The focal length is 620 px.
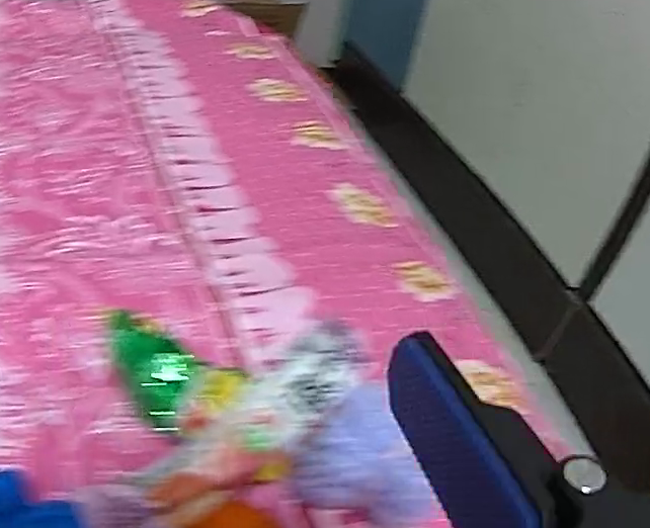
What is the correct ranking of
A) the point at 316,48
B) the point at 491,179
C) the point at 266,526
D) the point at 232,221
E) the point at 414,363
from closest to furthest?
the point at 414,363
the point at 266,526
the point at 232,221
the point at 491,179
the point at 316,48

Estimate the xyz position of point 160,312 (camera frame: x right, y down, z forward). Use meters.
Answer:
(-0.089, 0.027, 0.333)

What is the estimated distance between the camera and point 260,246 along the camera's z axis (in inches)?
15.70

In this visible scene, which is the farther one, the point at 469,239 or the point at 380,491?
the point at 469,239

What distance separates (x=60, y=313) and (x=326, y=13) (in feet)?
5.421

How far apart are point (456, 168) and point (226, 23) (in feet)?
2.791

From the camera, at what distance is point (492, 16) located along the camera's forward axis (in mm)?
1228

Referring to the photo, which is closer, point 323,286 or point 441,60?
point 323,286

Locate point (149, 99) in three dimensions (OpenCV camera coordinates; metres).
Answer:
(-0.146, -0.139, 0.496)

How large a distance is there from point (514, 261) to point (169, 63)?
93.4 centimetres

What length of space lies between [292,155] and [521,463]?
42.6cm

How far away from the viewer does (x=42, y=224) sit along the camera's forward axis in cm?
35.9

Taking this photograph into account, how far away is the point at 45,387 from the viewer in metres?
0.277

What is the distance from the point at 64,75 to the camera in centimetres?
49.4

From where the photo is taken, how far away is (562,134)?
3.652ft

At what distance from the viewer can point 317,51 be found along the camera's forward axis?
1841 millimetres

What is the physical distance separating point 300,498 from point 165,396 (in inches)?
3.00

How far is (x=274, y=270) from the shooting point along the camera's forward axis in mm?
382

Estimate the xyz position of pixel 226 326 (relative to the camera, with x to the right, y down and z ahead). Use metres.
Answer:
(-0.053, 0.034, 0.339)

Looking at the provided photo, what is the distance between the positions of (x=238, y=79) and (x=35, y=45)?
20.6 centimetres

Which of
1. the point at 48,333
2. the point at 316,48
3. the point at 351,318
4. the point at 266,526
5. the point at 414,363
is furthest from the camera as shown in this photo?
the point at 316,48

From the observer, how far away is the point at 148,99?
496 millimetres

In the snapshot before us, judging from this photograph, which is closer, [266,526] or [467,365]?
[266,526]
